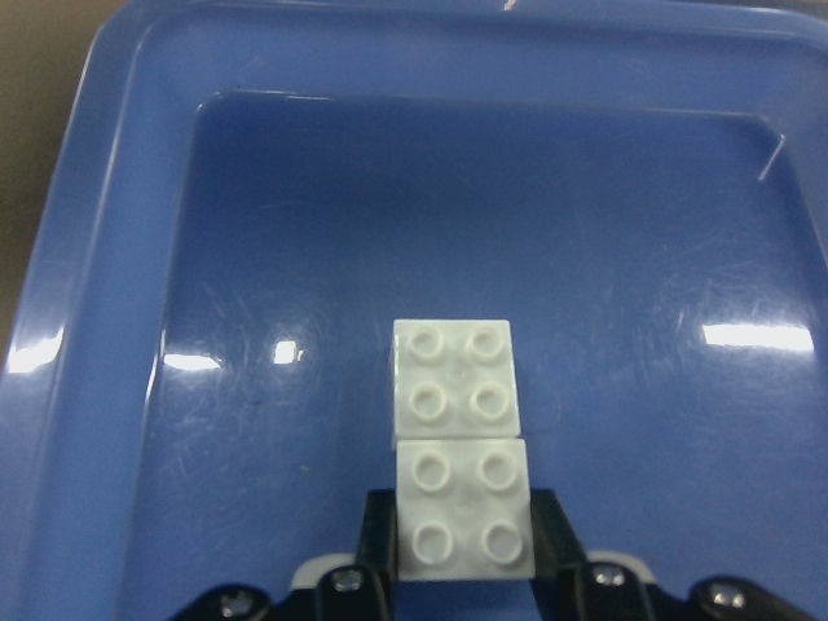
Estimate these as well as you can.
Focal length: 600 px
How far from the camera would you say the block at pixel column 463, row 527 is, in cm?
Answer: Looks like 14.2 centimetres.
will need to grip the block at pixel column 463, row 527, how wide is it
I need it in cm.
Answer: The block at pixel column 463, row 527: about 3.1 centimetres.
